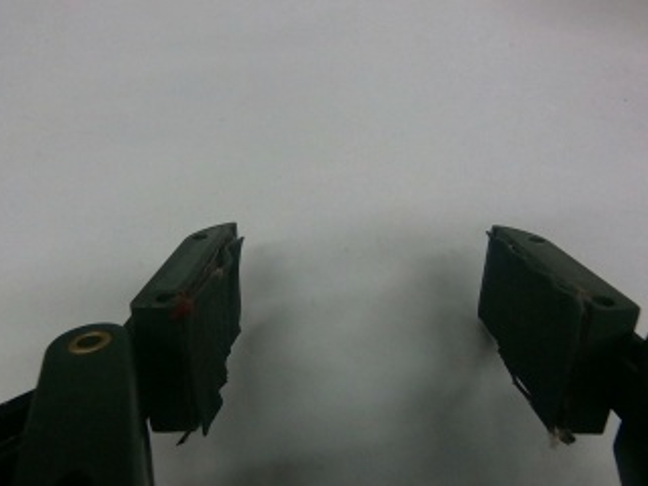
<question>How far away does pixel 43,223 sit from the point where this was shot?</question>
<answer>134 millimeters</answer>
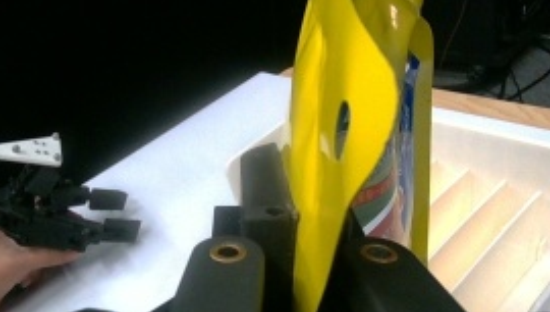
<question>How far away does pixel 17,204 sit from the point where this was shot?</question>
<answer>383 millimeters</answer>
